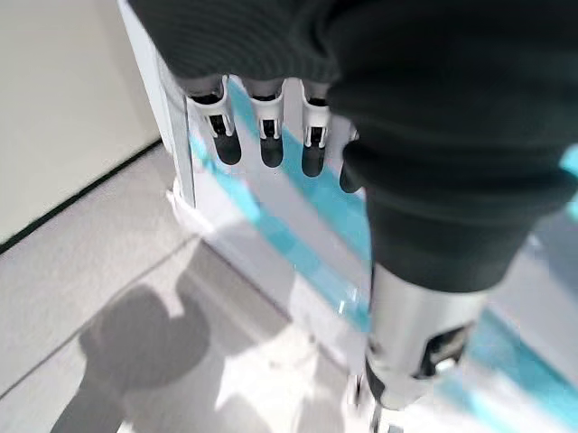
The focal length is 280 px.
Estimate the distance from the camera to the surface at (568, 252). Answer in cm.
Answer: Approximately 12.7 cm
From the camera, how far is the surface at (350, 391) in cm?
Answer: Approximately 65.2 cm
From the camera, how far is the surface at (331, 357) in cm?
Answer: Approximately 65.6 cm
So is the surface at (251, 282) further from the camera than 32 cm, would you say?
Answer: Yes
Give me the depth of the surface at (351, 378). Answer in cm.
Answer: Approximately 65.9 cm
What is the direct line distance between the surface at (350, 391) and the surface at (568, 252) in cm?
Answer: Approximately 63.5 cm
